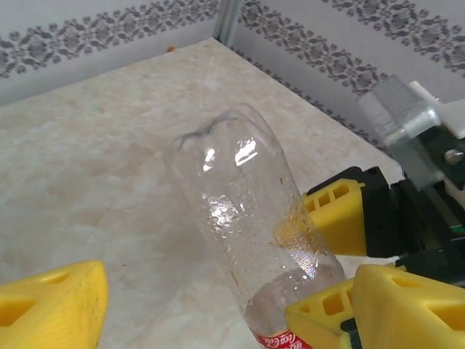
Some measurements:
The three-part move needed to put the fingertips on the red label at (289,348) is 1.3in to the right, 4.2in down and 2.2in forward.
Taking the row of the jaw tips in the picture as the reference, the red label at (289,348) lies below it.
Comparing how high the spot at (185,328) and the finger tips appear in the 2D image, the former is lower.
